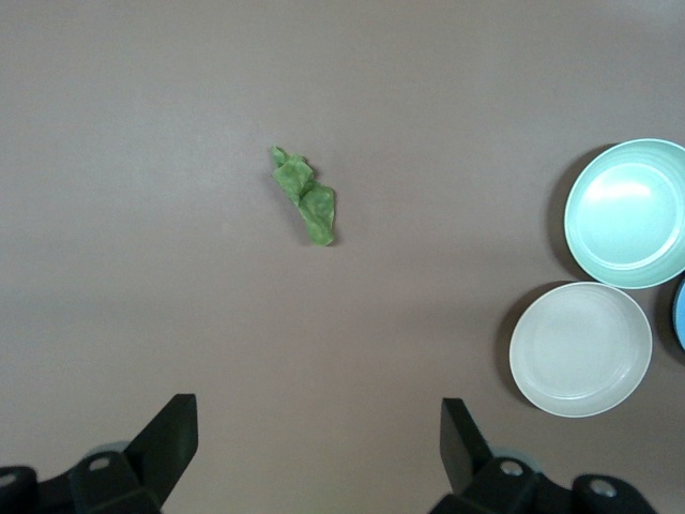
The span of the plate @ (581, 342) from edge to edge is 197 mm.
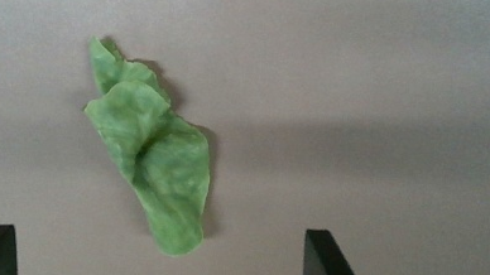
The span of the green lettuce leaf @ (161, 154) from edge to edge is 53 mm.
